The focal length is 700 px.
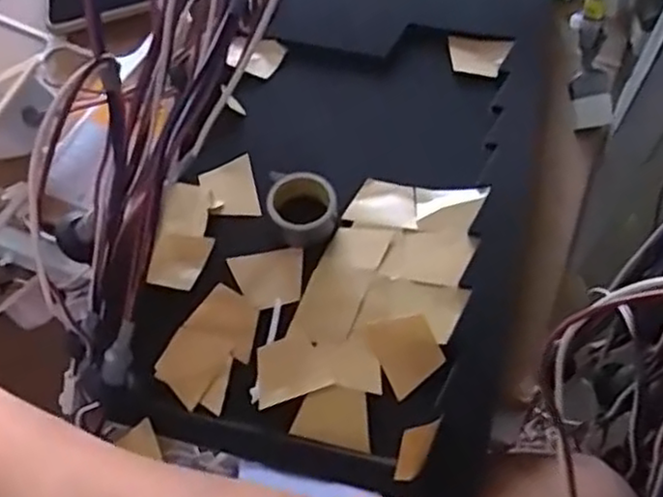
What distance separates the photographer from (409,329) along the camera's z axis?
36.2 centimetres

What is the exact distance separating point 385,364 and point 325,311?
43 mm

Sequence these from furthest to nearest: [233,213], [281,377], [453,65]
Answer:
[453,65]
[233,213]
[281,377]

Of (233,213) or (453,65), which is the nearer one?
(233,213)

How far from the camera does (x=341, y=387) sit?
1.188 feet

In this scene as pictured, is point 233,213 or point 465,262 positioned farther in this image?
point 233,213

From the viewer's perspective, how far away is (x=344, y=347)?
36.9cm

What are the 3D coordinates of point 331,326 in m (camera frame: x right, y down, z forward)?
(0.000, 0.042, 0.372)

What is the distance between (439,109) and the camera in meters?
0.43

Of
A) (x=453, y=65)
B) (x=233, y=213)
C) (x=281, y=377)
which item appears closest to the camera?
(x=281, y=377)

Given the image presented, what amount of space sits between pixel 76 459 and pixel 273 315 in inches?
6.96

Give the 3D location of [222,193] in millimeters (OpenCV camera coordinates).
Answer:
(-64, -32, 410)

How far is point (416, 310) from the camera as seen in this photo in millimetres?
364

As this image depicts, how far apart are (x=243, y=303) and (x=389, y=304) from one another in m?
0.08

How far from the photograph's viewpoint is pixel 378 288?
0.38 meters

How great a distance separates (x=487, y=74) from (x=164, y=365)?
0.27m

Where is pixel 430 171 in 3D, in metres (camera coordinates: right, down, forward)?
(0.058, -0.045, 0.409)

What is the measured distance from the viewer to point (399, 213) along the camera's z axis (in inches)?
15.73

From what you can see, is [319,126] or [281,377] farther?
[319,126]

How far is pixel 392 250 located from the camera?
385 millimetres

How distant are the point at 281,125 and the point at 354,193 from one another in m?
0.07

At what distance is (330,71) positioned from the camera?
1.500 ft
